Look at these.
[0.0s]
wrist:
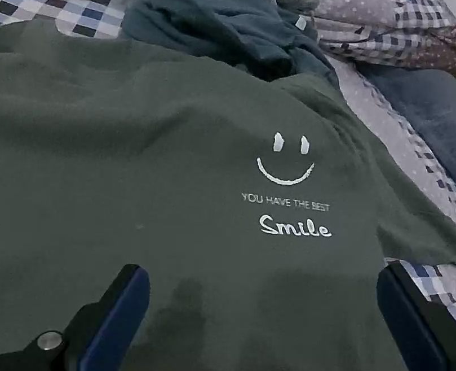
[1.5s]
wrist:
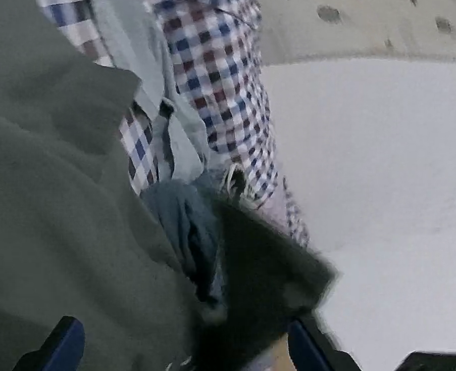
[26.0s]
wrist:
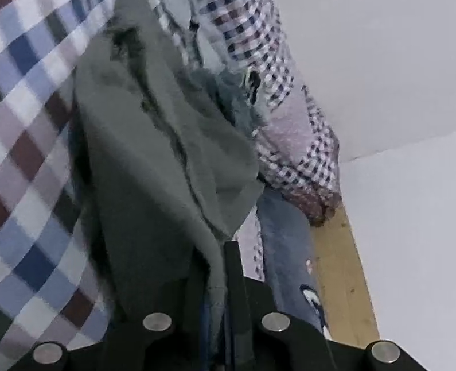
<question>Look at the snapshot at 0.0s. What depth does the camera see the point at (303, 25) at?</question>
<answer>43.4 centimeters</answer>
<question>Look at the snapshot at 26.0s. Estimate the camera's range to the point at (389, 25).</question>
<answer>138.2 centimeters</answer>
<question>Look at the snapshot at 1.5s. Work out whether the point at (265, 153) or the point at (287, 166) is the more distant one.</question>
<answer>the point at (287, 166)</answer>
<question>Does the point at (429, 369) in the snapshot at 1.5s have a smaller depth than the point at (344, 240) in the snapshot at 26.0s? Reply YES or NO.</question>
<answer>YES</answer>
